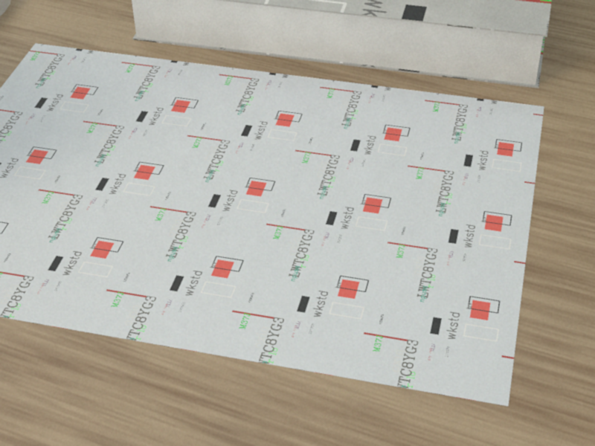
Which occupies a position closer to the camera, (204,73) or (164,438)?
(164,438)

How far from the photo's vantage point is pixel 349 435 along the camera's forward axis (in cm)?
42.1

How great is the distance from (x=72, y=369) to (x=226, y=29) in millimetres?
250

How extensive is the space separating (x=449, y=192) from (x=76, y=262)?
7.20 inches

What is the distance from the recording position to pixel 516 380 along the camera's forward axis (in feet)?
1.446

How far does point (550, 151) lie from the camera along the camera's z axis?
554mm

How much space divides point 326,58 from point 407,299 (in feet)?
0.637

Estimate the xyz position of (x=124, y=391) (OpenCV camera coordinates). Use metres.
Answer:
(-0.071, 0.069, 0.439)

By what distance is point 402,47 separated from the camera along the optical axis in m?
0.601

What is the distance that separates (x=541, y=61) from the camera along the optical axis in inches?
24.17

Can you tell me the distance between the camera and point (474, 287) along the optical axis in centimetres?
48.1

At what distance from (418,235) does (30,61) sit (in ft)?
0.856

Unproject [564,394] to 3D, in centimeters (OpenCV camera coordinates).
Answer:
(10.8, 6.9, 43.5)

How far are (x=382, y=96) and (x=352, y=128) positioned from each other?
0.035m

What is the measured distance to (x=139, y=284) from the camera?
1.591ft

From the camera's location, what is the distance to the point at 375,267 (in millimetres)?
491

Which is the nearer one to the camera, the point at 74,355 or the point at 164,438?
the point at 164,438

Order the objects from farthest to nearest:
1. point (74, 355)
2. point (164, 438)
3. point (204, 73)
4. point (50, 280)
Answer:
point (204, 73)
point (50, 280)
point (74, 355)
point (164, 438)

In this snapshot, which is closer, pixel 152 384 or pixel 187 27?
pixel 152 384

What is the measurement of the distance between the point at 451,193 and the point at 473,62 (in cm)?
10.3

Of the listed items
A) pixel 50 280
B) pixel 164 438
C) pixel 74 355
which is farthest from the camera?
pixel 50 280

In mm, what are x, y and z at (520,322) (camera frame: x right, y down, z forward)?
(96, 43, 464)

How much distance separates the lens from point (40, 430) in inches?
16.74
